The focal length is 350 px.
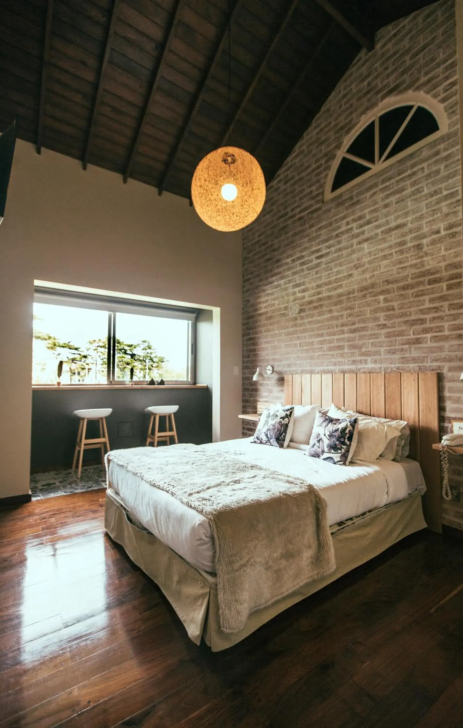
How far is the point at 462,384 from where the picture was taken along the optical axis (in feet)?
8.71

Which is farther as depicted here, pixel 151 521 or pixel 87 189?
pixel 87 189

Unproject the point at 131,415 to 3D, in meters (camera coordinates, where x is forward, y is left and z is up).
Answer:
(5.17, 1.49, -0.76)

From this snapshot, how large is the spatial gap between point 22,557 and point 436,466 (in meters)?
3.13

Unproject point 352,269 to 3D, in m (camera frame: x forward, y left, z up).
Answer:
(3.60, -1.24, 0.98)

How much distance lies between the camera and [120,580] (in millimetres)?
2119

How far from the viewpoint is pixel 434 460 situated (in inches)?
110

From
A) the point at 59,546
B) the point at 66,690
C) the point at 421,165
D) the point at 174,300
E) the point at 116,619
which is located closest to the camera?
the point at 66,690

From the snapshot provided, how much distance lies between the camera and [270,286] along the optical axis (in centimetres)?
475

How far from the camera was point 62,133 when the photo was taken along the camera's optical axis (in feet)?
12.5

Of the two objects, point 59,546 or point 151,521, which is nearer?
point 151,521

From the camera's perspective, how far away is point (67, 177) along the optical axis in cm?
397

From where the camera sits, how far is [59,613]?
1832mm

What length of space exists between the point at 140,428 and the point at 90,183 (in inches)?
130

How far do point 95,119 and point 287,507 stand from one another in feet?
13.9

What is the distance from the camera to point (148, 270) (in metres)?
4.48

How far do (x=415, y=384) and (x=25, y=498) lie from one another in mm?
3835

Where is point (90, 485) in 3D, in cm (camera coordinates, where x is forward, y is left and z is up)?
(398, 161, -138)

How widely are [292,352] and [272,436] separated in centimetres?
129

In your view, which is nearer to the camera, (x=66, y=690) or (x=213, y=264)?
(x=66, y=690)

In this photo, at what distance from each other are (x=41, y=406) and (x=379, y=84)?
524 cm

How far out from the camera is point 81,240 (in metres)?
4.02

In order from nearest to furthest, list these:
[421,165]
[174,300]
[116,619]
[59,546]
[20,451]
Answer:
[116,619] < [59,546] < [421,165] < [20,451] < [174,300]
